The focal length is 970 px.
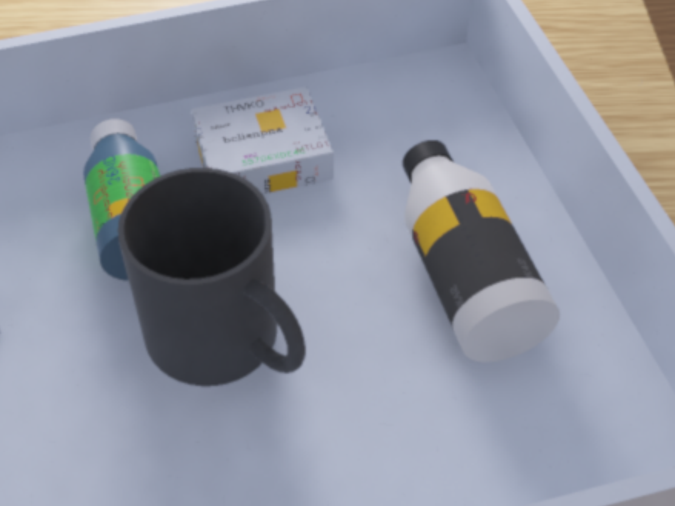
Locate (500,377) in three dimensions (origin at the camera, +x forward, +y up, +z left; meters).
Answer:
(0.555, -0.071, -0.092)

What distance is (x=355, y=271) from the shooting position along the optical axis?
1.972 ft

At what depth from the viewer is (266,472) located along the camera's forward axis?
0.514 m

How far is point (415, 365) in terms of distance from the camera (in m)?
0.559

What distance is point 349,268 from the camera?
23.72 inches

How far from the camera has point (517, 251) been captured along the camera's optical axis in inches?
21.46

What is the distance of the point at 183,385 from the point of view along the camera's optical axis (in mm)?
547

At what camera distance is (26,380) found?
21.51 inches

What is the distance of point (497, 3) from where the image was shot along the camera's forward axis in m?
0.670

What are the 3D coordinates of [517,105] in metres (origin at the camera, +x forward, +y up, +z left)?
(0.674, 0.100, -0.122)

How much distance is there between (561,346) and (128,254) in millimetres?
255

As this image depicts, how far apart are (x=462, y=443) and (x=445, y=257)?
0.339 ft
